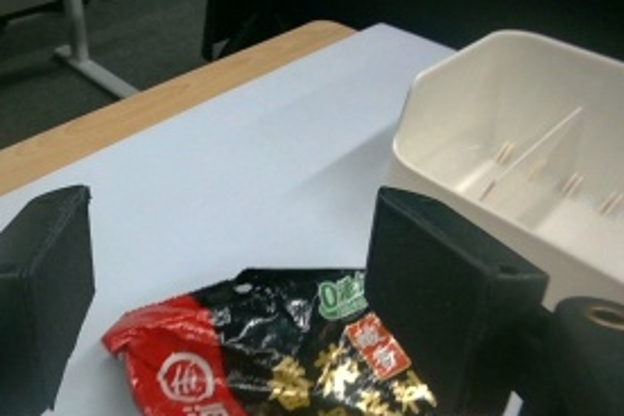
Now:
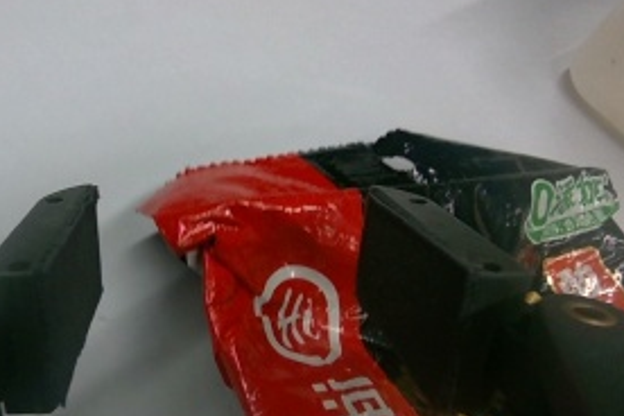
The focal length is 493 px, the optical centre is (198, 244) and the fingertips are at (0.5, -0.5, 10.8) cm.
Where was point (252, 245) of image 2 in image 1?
[148, 348]
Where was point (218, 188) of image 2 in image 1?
[137, 320]
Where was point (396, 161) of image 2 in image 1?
[243, 287]
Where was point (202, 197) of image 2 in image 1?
[126, 326]
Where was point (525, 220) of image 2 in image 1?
[319, 307]
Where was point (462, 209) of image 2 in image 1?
[276, 307]
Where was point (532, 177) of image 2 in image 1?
[319, 281]
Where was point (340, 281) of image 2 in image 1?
[204, 357]
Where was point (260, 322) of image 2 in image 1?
[160, 383]
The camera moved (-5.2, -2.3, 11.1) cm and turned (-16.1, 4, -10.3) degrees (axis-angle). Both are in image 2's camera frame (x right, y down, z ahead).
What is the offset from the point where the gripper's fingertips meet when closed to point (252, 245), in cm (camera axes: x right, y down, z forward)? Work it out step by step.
Match in image 1: (148, 348)
Lens distortion: small
Corrected for the turn = (148, 348) rotated by (16.1, -4, 10.3) degrees = (109, 195)
Shift in x = 109 - 252 = -143 px
Pixels from centre = 109 - 198 = -89 px
Depth = (focal length * move right - pixels from centre * move ahead) / shift = (493 * (-5.2) - (-89) * 11.1) / (-143) = (-2563.6 - (-987.9)) / (-143) = -1575.7 / (-143) = 11.0 cm
Right of the camera = (x - centre x) * depth / focal length = (252 - 198) * 11.0 / 493 = 1.2 cm
Down from the camera = (y - centre y) * depth / focal length = (245 - 244) * 11.0 / 493 = 0.0 cm
Offset = (right, down, depth) - fingertips = (1.2, 0.0, 11.0) - (0.5, -0.5, 10.8) = (0.7, 0.5, 0.2) cm
If I closed now, would that point be between the fingertips? yes
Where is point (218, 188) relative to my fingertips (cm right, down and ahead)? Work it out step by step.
Match in image 1: (137, 320)
Lens distortion: small
Corrected for the turn = (137, 320) rotated by (16.1, -4, 10.3) degrees = (101, 166)
Shift in x = 101 - 218 = -117 px
Pixels from centre = 101 - 198 = -97 px
Depth = (focal length * move right - pixels from centre * move ahead) / shift = (493 * (-5.2) - (-97) * 11.1) / (-117) = (-2563.6 - (-1076.7)) / (-117) = -1486.9 / (-117) = 12.7 cm
Right of the camera = (x - centre x) * depth / focal length = (218 - 198) * 12.7 / 493 = 0.5 cm
Down from the camera = (y - centre y) * depth / focal length = (188 - 244) * 12.7 / 493 = -1.4 cm
Offset = (right, down, depth) - fingertips = (0.5, -1.4, 12.7) - (0.5, -0.5, 10.8) = (0.0, -0.9, 1.9) cm
If I closed now, would that point be between the fingertips? no
